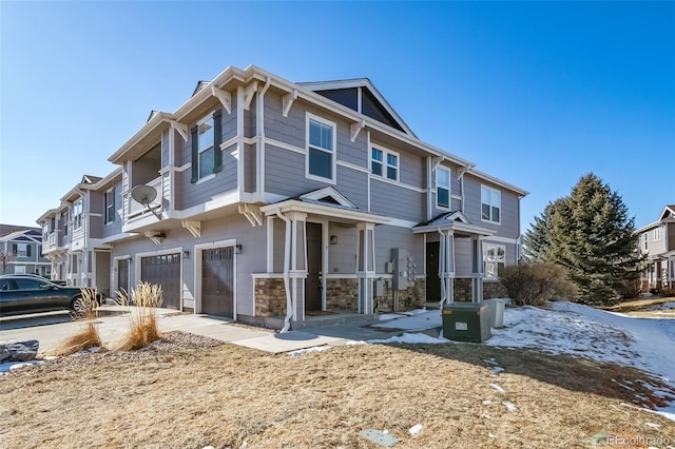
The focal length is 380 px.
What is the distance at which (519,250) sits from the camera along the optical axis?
20109mm

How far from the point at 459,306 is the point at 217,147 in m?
7.01

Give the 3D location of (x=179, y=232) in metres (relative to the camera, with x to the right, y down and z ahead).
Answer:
(-5.48, 0.27, 13.33)

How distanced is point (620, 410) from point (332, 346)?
4238 millimetres

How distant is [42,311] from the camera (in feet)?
39.6

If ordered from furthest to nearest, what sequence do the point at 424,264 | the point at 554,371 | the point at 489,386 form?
1. the point at 424,264
2. the point at 554,371
3. the point at 489,386

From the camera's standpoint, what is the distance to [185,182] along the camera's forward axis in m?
11.4

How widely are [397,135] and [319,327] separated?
704 centimetres

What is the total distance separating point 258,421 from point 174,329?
634 cm

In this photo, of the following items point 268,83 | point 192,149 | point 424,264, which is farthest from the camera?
point 424,264

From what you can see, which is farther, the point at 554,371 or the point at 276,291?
the point at 276,291

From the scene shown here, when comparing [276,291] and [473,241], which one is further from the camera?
[473,241]

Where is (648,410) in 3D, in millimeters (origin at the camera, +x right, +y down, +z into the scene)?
(3528, 2115, 4355)

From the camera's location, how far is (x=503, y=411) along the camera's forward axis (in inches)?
154

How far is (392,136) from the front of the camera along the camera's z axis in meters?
12.7

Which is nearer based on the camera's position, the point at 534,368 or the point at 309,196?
the point at 534,368

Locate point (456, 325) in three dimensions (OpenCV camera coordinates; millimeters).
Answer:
(2457, 2086, 7941)

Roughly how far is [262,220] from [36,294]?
320 inches

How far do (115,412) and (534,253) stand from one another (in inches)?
1609

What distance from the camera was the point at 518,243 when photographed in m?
20.0

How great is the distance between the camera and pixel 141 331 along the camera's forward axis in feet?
23.5

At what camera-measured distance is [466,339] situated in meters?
7.79

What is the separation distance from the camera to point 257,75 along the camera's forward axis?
8.70 metres
